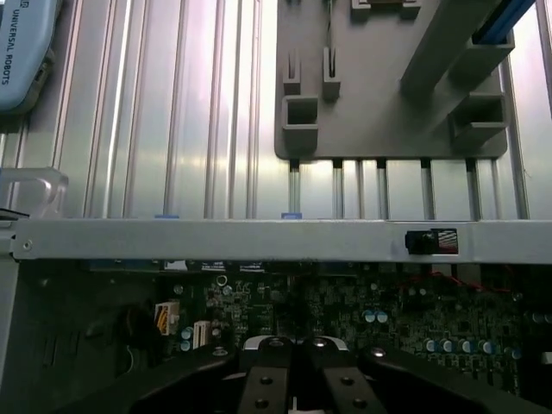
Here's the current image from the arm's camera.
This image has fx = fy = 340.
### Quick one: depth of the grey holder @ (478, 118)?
Around 29.1 centimetres.

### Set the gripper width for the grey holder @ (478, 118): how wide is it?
Around 4.4 centimetres.

